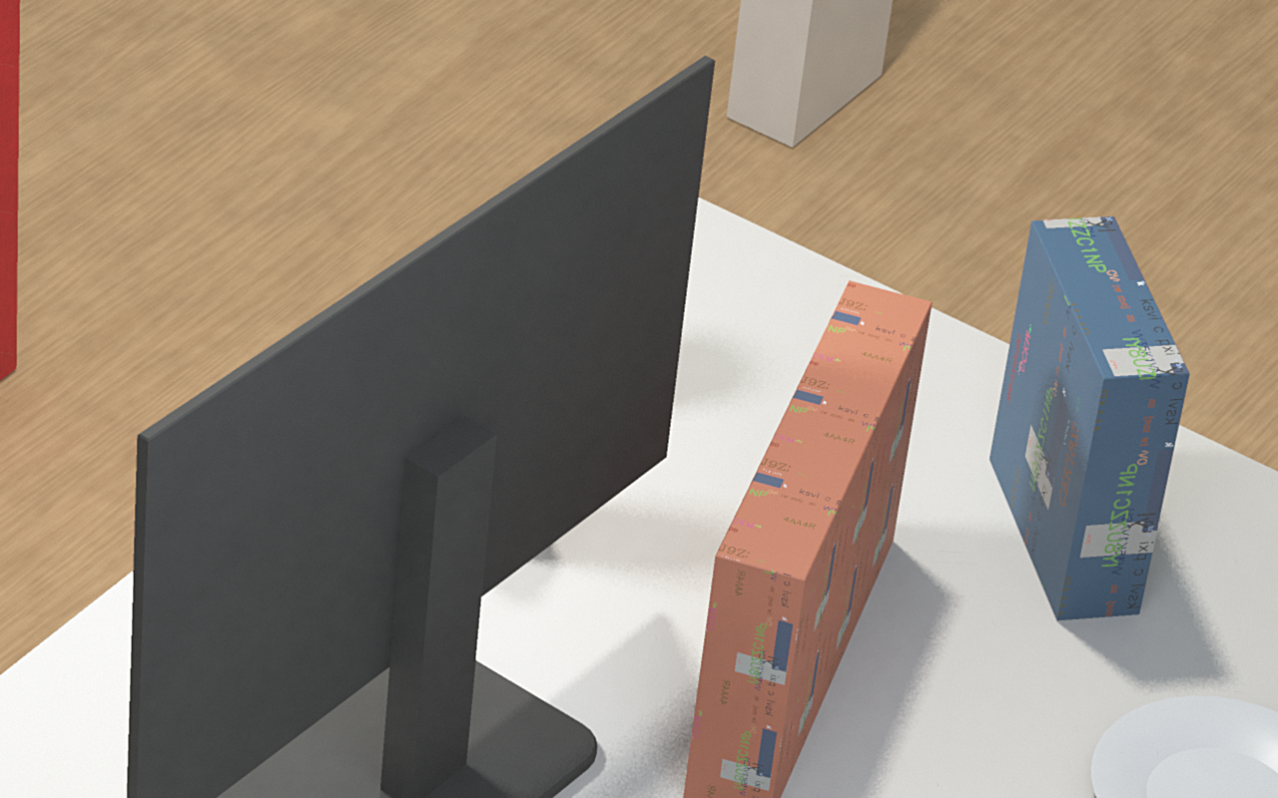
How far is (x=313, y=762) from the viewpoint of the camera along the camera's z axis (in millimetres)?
2944

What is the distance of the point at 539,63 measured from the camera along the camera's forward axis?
4875 millimetres

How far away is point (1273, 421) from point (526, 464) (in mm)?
1754

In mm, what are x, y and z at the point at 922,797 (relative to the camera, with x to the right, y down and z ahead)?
(181, 255, 2984)

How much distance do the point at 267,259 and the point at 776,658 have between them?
1784mm

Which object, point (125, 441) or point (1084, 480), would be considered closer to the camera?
point (1084, 480)

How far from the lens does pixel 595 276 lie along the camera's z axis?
2858 mm

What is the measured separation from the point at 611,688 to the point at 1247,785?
1.364ft

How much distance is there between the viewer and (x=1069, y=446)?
3.079 metres

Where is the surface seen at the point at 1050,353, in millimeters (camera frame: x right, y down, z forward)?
(274, -30, 3107)

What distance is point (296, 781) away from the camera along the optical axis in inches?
115.33

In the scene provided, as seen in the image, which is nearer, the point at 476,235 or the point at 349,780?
the point at 476,235

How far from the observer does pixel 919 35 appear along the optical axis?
4980mm

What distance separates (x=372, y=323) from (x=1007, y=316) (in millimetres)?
2009

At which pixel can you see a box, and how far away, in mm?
[806, 547], 2847 mm

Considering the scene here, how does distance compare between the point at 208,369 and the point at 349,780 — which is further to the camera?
the point at 208,369

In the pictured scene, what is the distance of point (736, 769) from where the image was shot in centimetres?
293.1

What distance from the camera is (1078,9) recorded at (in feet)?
16.560
